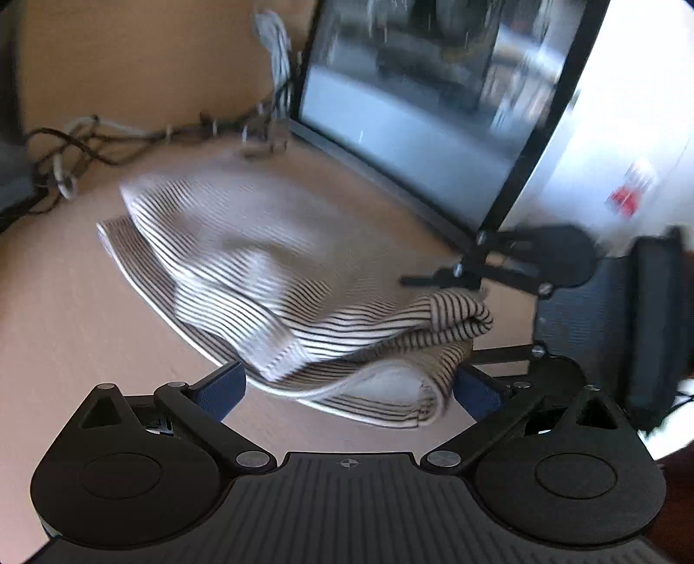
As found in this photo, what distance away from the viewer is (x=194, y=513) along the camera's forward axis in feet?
0.14

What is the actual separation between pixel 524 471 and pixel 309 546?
44mm

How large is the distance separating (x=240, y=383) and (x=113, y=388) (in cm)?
5.5

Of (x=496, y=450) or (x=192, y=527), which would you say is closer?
(x=192, y=527)

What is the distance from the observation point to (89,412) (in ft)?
0.21

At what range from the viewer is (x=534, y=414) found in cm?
7.7

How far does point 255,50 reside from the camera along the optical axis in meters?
0.38

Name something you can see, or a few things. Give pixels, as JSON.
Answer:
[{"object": "dark monitor", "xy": [425, 100]}, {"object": "black-and-white striped garment", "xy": [278, 286]}, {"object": "table", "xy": [65, 304]}]

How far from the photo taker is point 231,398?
0.383 ft

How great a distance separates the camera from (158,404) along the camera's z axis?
8.0 centimetres

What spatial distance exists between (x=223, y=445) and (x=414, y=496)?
1.71 inches

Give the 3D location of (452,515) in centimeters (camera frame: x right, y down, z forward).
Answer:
(1.9, 3.9, 4.3)

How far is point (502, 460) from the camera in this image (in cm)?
5.5

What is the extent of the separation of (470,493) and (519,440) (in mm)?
21

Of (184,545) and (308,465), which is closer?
(184,545)

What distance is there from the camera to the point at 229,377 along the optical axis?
116 millimetres

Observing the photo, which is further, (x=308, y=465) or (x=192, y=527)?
(x=308, y=465)

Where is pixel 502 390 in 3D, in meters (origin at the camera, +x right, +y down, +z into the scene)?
(0.053, 0.034, 0.095)
